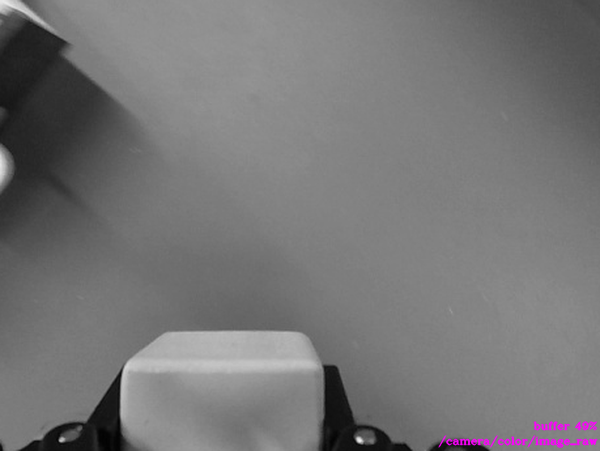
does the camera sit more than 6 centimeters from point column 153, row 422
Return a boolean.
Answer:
True
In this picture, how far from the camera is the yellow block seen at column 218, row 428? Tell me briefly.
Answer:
11.8 centimeters or so.
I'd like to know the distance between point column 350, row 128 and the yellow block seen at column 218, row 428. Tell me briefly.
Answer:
My estimate is 38.0 centimeters.
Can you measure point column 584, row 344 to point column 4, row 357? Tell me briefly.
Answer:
It's about 56.1 centimeters.
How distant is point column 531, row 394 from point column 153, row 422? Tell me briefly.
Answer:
Just about 48.1 centimeters.
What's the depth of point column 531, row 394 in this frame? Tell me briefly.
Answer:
Estimated at 50.7 centimeters.
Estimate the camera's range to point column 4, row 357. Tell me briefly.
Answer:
That's 47.6 centimeters.
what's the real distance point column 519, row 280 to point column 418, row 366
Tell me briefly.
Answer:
Approximately 12.6 centimeters.
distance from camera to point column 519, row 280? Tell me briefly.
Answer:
Its depth is about 49.3 centimeters.
